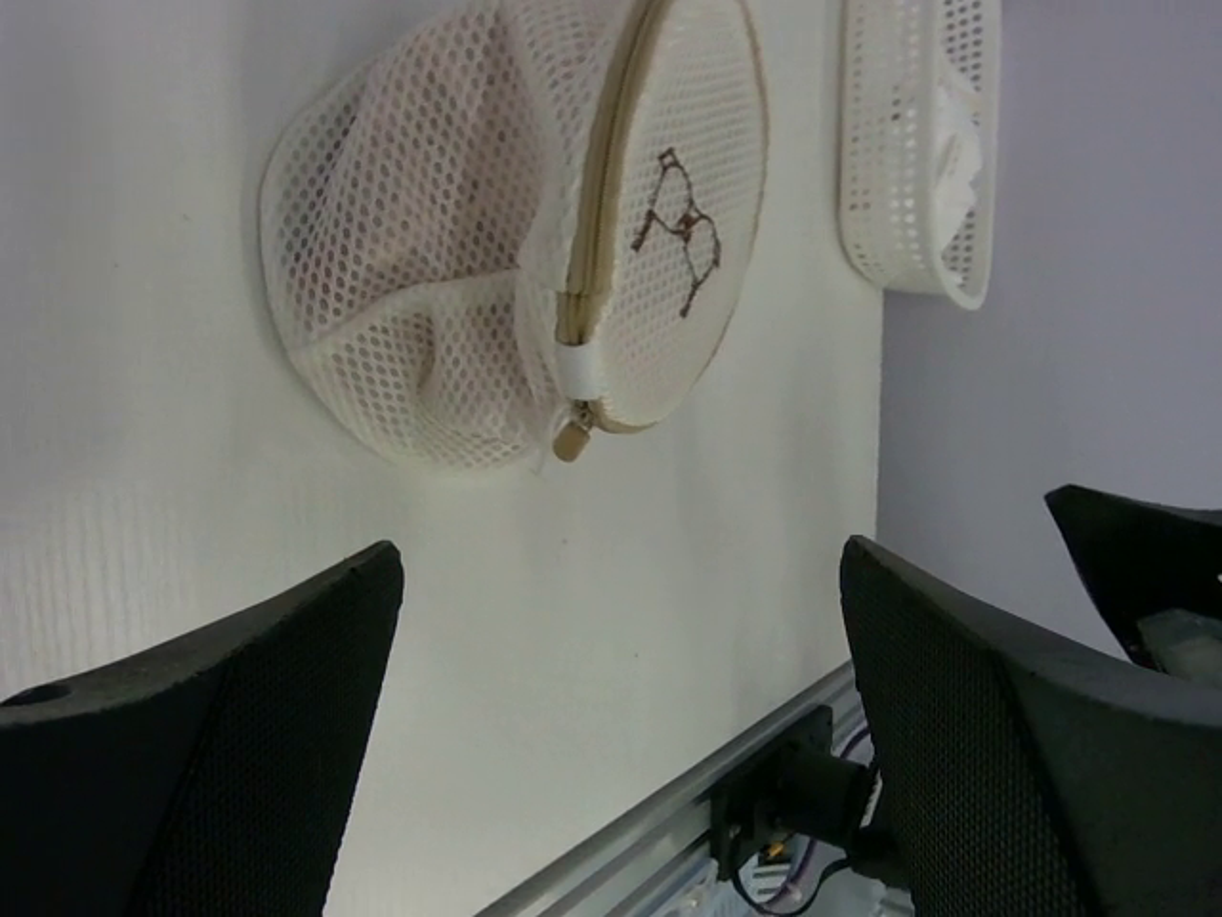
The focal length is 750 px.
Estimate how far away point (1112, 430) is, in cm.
70.6
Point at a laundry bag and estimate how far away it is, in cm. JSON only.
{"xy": [506, 220], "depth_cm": 25.1}
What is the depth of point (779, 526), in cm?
58.6
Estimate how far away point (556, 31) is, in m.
0.21
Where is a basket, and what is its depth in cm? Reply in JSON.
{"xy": [923, 58], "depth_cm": 57.9}
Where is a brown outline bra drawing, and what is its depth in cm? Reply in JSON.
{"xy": [669, 161], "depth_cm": 25.1}
